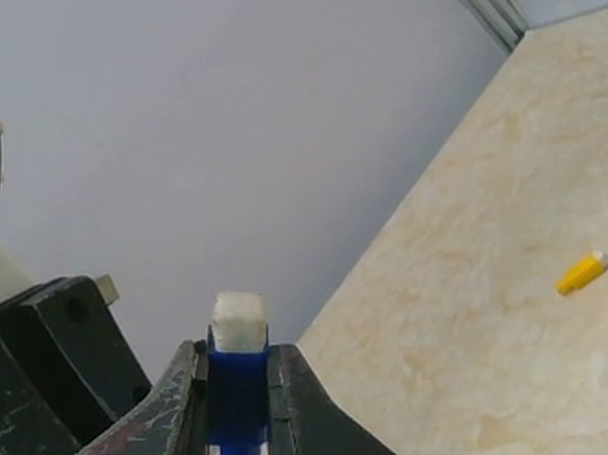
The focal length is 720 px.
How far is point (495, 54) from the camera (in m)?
0.91
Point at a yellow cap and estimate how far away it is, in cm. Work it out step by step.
Position in the image: (592, 263)
Endpoints: (558, 292), (605, 254)
Size in the image = sqrt((605 - 558)^2 + (292 - 254)^2) = 60 px
True size ≈ 4.1 cm
Depth = focal length * true size / size in the image = 720 * 4.1 / 60 = 49.2 cm
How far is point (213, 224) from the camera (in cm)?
80.2
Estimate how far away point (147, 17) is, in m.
0.76
